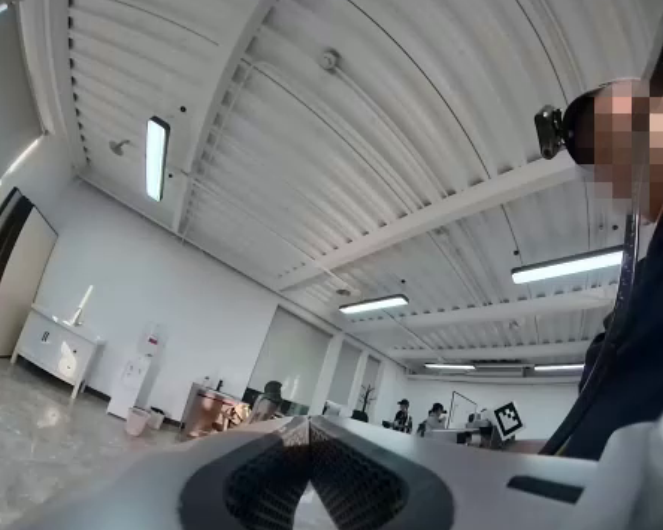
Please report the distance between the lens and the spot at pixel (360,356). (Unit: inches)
204.9in
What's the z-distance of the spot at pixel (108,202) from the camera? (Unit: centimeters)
274.8cm
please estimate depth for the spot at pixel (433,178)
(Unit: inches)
74.3in
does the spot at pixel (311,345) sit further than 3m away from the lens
Yep
